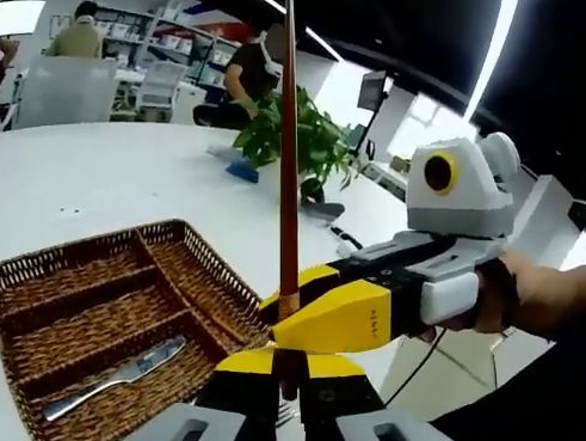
The camera is separated from pixel [501, 206] by 0.112 meters.
Between pixel [180, 161] and pixel [213, 313], the one closer to the camera is pixel [213, 313].
The distance between the camera and pixel [173, 71] comes out to 2.102 meters.
The estimated distance from pixel [173, 71] to pixel [180, 161] is 2.170 meters.
Judging by eye, pixel [233, 225] is 0.561 meters from the camera.
The scene depth at pixel [110, 61] is 0.706 meters.
The estimated distance from pixel [110, 61] to pixel [213, 313] is 1.127 meters.
The scene depth at pixel [285, 411] is 0.252 meters.
